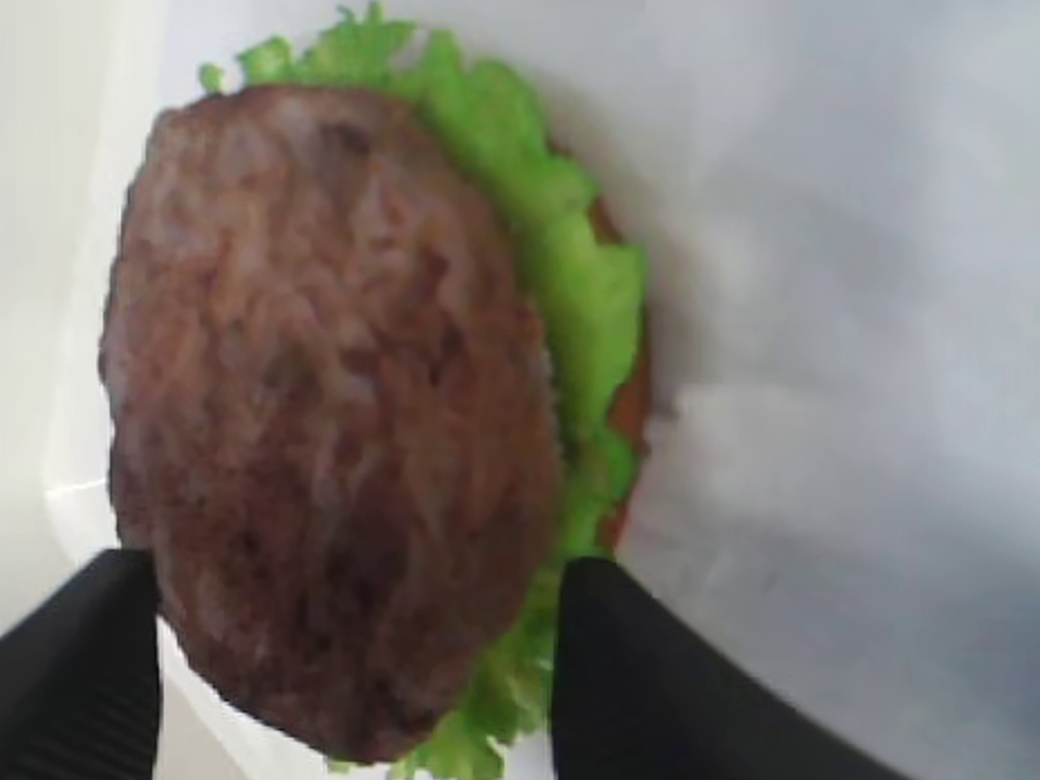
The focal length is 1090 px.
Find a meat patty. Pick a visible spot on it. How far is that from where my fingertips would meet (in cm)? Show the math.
Where the fingertips would meet: pixel (367, 609), depth ≈ 12.2 cm
Meat patty: pixel (337, 451), depth ≈ 13.7 cm
Forward = object depth − fingertip depth = 13.7 − 12.2 = 1.5 cm
Right of the fingertips ≈ -0.4 cm
Down from the fingertips ≈ -1.7 cm
Straight-line distance = √(forward² + right² + down²) = √(1.5² + (-0.4)² + (-1.7)²) = 2.3 cm
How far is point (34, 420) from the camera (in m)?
0.28
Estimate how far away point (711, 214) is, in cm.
14.4
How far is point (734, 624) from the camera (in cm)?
15.2
